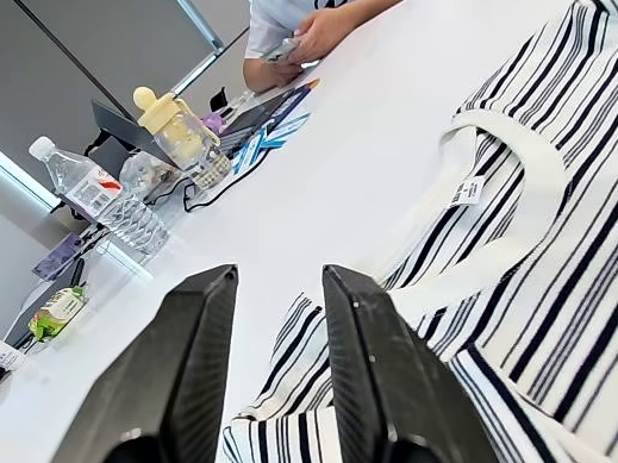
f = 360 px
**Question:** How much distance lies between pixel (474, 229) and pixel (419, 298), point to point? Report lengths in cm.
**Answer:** approx 4.5 cm

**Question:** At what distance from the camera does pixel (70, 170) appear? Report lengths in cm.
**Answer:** The depth is 49.5 cm.

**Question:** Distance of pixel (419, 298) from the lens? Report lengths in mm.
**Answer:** That's 169 mm.

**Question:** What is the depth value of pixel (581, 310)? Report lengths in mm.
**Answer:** Around 123 mm.

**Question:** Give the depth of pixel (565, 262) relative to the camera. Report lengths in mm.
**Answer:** Depth: 141 mm.

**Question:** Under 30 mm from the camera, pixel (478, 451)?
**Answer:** no

